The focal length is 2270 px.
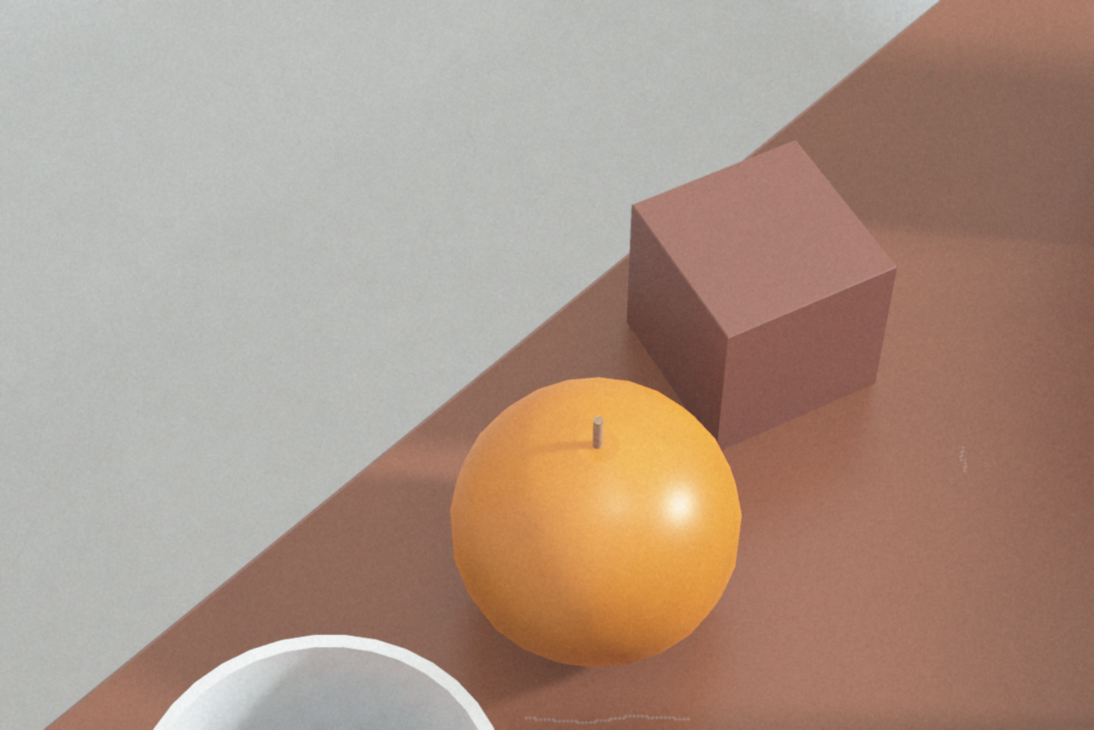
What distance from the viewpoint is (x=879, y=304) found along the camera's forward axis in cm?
61.0

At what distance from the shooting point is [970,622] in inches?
23.35

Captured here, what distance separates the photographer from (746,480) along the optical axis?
621mm

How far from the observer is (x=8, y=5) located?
1765 mm

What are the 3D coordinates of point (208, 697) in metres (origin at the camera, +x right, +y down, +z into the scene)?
(-0.073, 0.072, 0.492)

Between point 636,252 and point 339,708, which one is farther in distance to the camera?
point 636,252

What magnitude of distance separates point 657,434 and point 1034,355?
149mm

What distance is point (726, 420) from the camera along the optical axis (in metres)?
0.616

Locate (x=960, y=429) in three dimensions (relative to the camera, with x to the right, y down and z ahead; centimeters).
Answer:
(11.5, 1.8, 63.1)

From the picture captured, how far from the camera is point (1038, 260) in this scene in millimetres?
668

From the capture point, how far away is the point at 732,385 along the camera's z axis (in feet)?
1.980

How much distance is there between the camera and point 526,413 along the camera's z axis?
55.8 cm

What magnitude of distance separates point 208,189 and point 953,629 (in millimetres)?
1131

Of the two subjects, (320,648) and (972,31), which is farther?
(972,31)

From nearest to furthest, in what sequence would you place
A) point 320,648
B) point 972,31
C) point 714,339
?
point 320,648 → point 714,339 → point 972,31

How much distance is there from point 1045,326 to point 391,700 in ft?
0.802

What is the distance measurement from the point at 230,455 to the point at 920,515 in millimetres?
945

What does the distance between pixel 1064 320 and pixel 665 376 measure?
0.118 metres

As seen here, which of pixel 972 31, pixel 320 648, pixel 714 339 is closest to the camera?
pixel 320 648

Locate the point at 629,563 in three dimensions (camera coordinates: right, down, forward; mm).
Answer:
(20, 47, 538)

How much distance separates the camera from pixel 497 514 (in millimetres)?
546

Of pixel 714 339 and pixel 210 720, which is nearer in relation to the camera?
pixel 210 720

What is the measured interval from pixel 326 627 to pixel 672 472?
0.109 m
